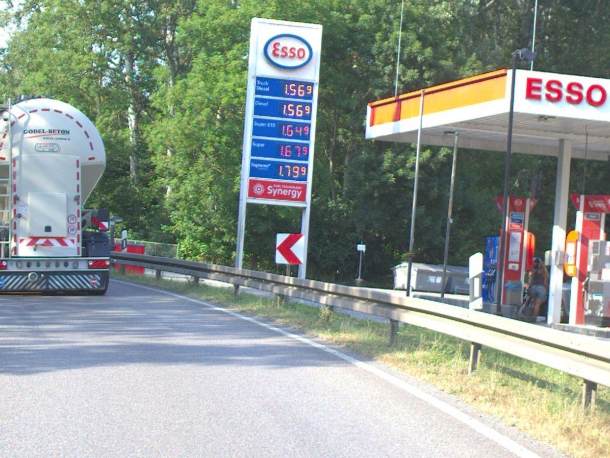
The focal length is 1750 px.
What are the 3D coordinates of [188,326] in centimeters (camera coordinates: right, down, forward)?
(-168, 139, 2514)

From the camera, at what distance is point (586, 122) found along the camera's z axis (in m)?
41.1

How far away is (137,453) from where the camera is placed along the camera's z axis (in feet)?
37.7

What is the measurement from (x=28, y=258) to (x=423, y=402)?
1883 cm

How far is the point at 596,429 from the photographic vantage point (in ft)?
42.2

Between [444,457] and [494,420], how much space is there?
225 centimetres

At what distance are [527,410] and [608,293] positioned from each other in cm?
2660

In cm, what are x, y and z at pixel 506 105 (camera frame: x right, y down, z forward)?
(446, -270, 3873)

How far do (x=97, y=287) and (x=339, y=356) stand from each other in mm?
13990

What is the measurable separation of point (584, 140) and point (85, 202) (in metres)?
15.1

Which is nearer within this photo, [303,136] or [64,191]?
[64,191]

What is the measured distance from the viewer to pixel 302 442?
12.1 metres

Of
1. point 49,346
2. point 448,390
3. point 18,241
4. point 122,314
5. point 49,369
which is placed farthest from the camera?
point 18,241

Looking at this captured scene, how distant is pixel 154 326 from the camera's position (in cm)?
2507

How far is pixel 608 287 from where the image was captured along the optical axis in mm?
40364

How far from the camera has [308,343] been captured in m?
22.0

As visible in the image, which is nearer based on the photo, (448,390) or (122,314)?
(448,390)

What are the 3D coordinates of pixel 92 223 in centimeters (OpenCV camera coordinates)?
(-405, -10, 3320)

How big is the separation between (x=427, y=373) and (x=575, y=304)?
26416 millimetres

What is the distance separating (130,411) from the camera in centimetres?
1399

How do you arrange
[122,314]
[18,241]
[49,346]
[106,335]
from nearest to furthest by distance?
[49,346]
[106,335]
[122,314]
[18,241]

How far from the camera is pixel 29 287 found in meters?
32.9

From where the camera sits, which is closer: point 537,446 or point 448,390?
point 537,446
